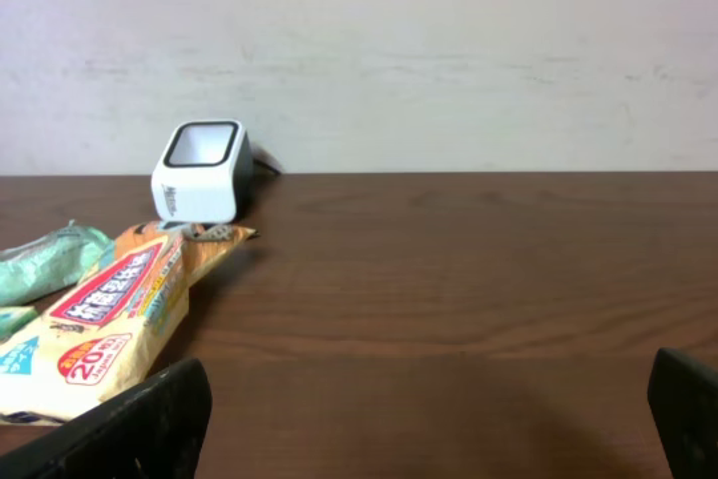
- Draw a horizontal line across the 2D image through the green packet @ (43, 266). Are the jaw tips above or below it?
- below
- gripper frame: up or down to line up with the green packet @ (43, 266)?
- down
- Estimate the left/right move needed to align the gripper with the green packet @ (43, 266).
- left 33.0 cm
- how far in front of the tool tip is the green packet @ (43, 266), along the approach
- 25.2 cm
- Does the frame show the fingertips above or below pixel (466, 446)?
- above
